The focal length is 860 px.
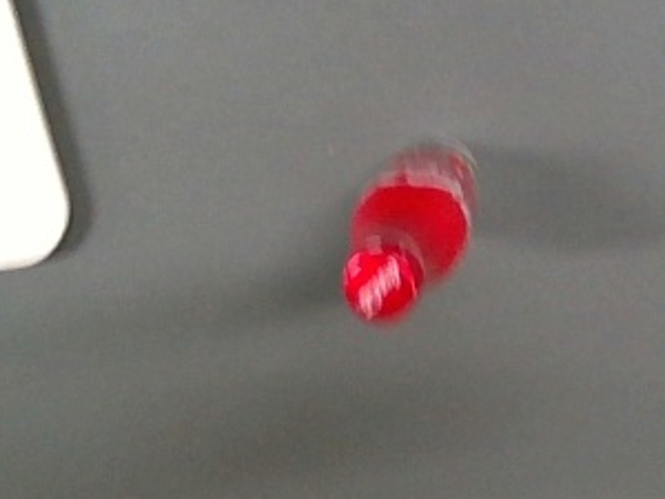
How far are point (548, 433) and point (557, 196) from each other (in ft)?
0.468

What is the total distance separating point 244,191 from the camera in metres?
0.487

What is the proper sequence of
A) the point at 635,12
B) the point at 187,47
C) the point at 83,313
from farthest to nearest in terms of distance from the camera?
the point at 83,313
the point at 187,47
the point at 635,12

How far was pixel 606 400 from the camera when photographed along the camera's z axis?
0.479 metres

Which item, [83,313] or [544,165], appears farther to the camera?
[83,313]

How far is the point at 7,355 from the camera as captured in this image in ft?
1.775

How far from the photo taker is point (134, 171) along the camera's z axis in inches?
19.52

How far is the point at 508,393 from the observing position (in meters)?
0.489

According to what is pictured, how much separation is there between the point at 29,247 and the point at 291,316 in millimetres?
152

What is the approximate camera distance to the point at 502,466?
1.646 ft

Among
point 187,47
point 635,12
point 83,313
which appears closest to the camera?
point 635,12

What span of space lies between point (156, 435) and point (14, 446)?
0.089 meters

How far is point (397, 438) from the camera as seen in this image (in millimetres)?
510

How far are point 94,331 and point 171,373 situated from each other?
0.167 feet

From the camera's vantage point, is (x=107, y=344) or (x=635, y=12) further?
(x=107, y=344)

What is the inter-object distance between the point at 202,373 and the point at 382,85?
20.1 centimetres

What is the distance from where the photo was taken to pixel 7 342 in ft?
1.768

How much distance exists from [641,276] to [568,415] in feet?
0.308

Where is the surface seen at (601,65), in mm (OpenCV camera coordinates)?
(141, -97, 431)

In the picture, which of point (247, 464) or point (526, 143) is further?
point (247, 464)

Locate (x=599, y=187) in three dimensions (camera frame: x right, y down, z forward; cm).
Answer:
(14.5, -3.4, 44.8)

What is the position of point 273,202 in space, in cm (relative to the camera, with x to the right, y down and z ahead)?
(-3.1, -2.6, 48.6)

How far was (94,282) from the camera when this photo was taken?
1.703 feet
